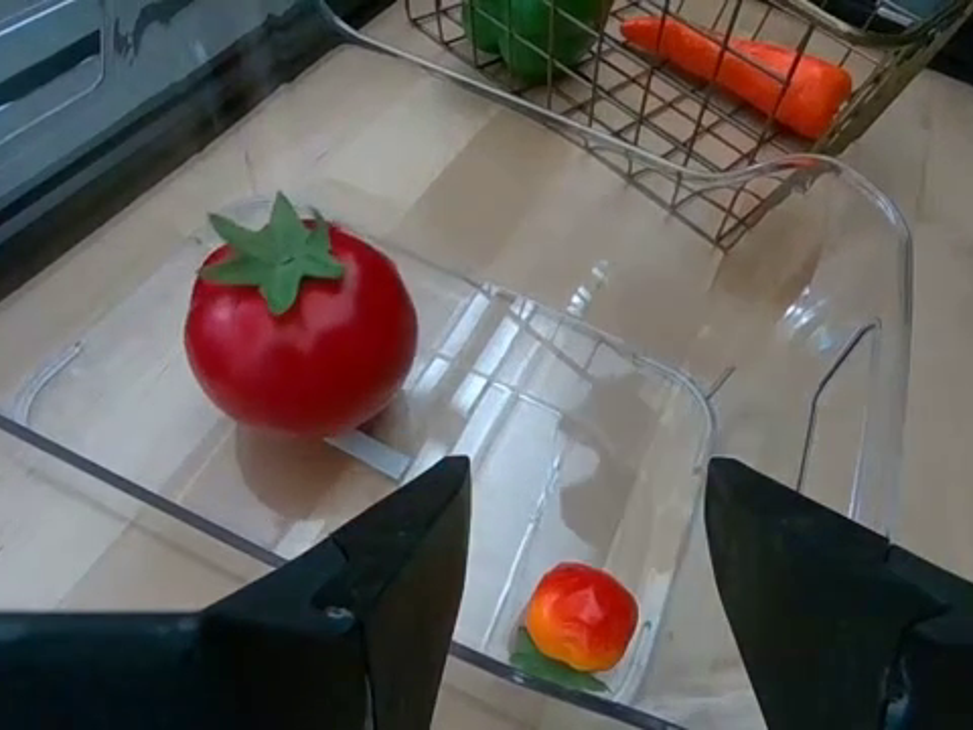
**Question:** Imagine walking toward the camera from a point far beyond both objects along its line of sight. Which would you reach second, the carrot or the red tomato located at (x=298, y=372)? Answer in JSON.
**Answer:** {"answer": "the red tomato"}

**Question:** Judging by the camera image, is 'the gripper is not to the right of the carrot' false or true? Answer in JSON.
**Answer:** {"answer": "true"}

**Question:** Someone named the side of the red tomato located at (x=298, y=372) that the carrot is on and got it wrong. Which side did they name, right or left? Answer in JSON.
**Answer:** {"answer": "left"}

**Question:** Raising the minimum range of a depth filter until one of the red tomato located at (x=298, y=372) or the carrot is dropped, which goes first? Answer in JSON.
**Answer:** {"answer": "the red tomato"}

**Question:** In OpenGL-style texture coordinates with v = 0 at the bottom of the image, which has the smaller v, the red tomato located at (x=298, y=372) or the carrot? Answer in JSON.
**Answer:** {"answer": "the red tomato"}

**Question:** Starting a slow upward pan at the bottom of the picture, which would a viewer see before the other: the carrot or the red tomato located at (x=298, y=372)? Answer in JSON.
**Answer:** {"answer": "the red tomato"}

